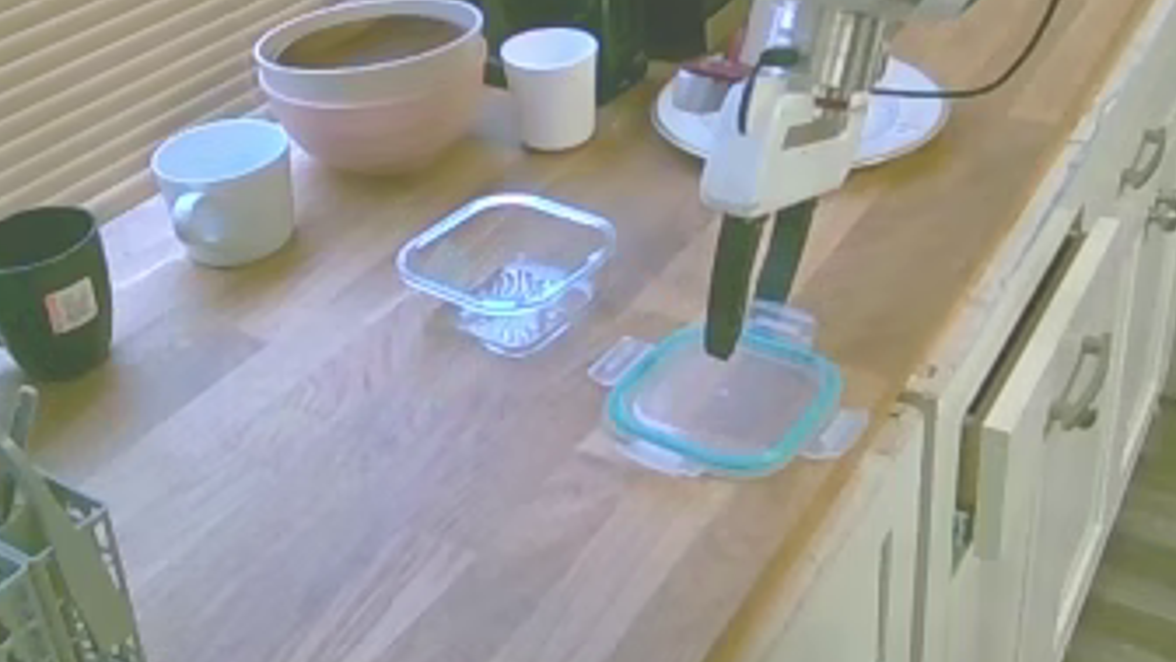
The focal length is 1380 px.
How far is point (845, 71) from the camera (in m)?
0.83
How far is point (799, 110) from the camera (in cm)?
82.4
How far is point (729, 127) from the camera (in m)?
0.79
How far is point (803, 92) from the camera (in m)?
0.82
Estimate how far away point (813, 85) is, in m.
0.84
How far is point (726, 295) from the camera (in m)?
0.85
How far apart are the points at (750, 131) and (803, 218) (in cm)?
15.2
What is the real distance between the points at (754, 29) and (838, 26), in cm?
5.4
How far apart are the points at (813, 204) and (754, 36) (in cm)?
14.0
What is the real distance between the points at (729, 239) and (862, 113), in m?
0.16
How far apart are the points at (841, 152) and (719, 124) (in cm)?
16.2
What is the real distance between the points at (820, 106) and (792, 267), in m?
0.13
